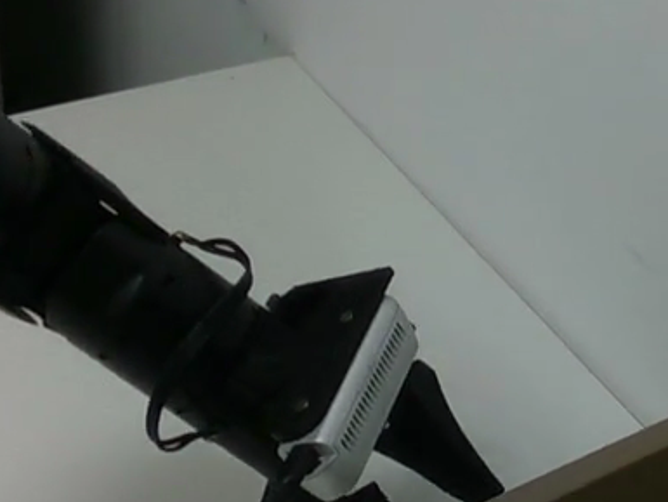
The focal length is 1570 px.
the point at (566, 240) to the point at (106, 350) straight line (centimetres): 30
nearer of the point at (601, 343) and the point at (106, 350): point at (106, 350)
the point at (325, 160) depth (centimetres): 98
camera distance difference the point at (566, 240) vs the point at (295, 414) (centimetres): 23
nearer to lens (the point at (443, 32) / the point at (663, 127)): point at (663, 127)
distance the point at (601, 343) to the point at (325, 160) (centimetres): 22
